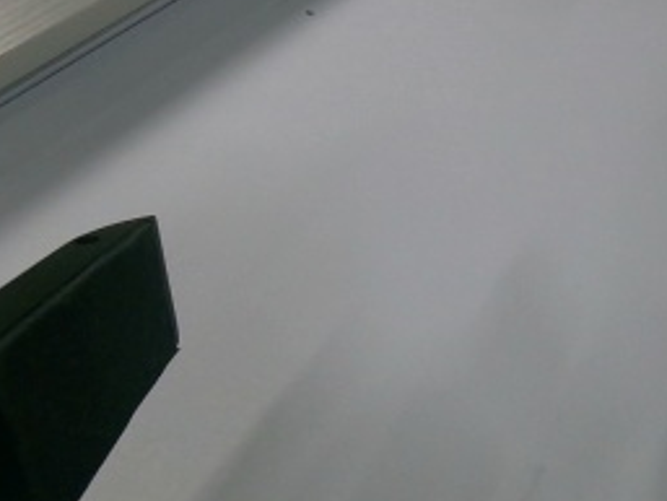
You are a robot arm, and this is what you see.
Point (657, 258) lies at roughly 0.149 m from the camera.
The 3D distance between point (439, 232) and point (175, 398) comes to 0.081 m.
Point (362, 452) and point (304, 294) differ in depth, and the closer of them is point (362, 452).
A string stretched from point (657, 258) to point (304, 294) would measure 0.099 m.
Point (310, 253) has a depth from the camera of 0.157 m.
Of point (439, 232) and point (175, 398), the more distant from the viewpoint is point (439, 232).
